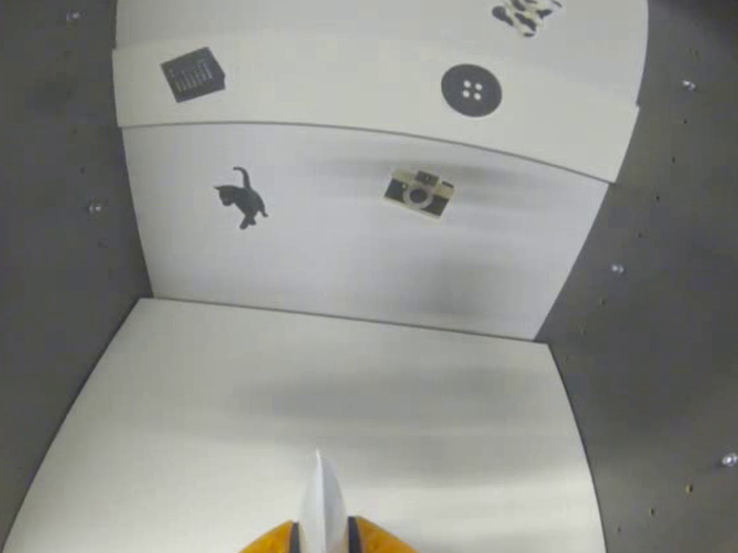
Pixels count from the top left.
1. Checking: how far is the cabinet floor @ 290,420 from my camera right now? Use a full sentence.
Seen from the camera, the cabinet floor @ 290,420 lies at a depth of 232 millimeters.
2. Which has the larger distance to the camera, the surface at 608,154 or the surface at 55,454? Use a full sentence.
Between the surface at 55,454 and the surface at 608,154, the one that lies farther from the camera is the surface at 608,154.
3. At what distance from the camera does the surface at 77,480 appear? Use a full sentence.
From where the picture was taken, the surface at 77,480 is about 169 millimeters away.
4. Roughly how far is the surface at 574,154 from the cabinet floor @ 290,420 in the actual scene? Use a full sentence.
The surface at 574,154 and the cabinet floor @ 290,420 are 274 millimeters apart.
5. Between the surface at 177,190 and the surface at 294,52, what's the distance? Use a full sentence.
Between the surface at 177,190 and the surface at 294,52, the distance is 138 millimeters.
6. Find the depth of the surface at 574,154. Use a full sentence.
The surface at 574,154 is at a depth of 260 millimeters.
